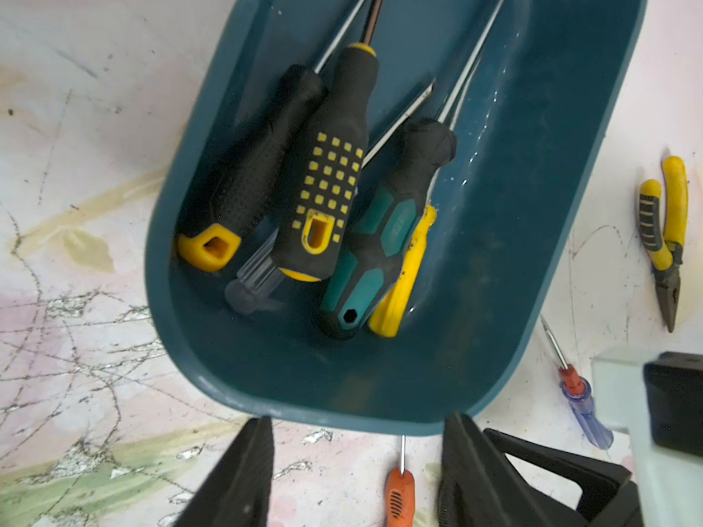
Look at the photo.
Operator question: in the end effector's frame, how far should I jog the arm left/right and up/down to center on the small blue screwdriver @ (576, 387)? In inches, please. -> You'd move 6.6 inches right and 6.2 inches down.
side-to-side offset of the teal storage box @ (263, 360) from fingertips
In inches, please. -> I'd say 1.4 inches left.
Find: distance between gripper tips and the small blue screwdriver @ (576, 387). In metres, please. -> Roughly 0.275 metres.
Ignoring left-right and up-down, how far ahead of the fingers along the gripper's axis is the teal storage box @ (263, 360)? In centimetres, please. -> 4.5 centimetres forward.
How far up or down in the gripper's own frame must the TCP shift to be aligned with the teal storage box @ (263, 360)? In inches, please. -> Move the gripper 0.9 inches down.
